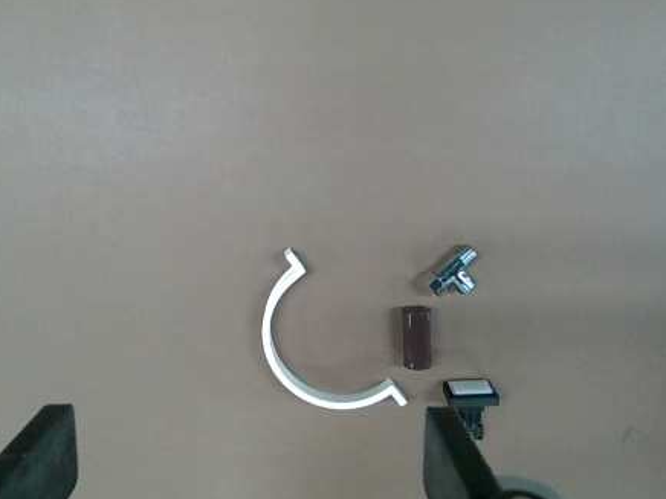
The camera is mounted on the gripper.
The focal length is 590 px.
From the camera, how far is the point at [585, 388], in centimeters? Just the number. 65.7
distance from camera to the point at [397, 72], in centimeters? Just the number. 59.8
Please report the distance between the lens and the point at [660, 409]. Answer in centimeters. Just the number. 66.4
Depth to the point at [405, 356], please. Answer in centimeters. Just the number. 62.3
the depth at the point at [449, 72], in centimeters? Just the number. 60.1
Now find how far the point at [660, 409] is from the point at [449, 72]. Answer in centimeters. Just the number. 42.3
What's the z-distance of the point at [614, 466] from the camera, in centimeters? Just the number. 67.1
